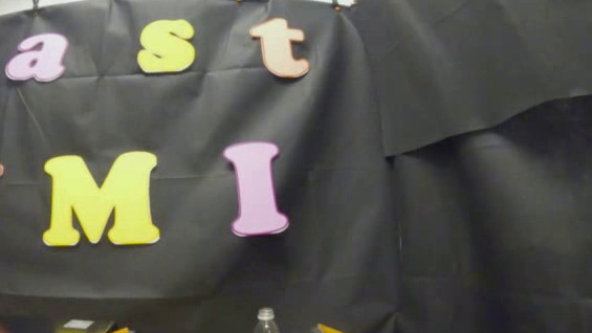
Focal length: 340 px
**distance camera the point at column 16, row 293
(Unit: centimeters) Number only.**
64.1

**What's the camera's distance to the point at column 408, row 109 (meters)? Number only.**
0.983

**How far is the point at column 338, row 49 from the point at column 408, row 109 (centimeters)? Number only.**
41.7

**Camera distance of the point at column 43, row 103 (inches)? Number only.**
32.5

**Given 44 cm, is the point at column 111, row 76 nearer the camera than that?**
No

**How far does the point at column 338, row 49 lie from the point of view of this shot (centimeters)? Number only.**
121.6

